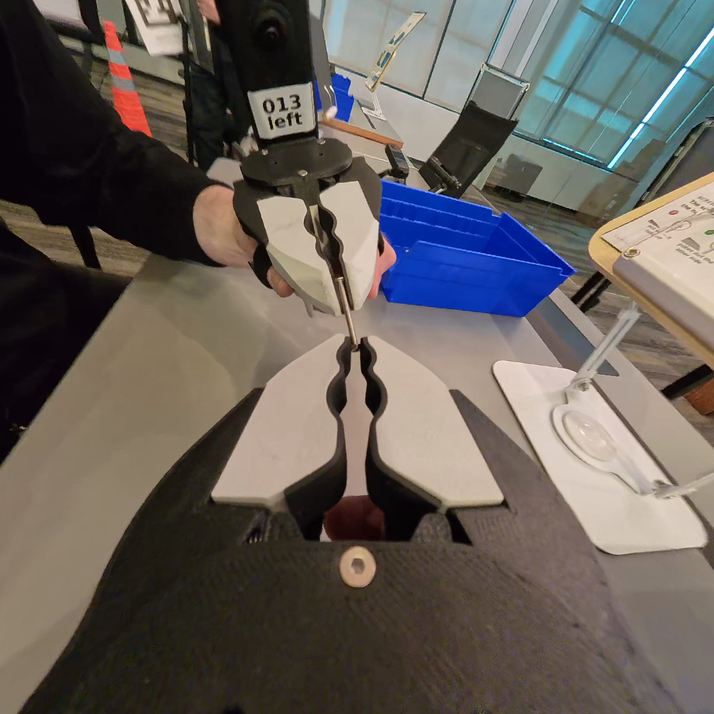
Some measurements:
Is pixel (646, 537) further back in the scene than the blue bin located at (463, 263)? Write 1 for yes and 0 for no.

0

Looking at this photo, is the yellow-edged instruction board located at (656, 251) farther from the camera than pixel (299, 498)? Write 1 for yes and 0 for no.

1

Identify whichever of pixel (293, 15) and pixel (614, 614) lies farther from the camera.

pixel (293, 15)

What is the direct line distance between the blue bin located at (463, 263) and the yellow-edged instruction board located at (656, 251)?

184 millimeters

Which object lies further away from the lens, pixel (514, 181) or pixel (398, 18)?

pixel (514, 181)

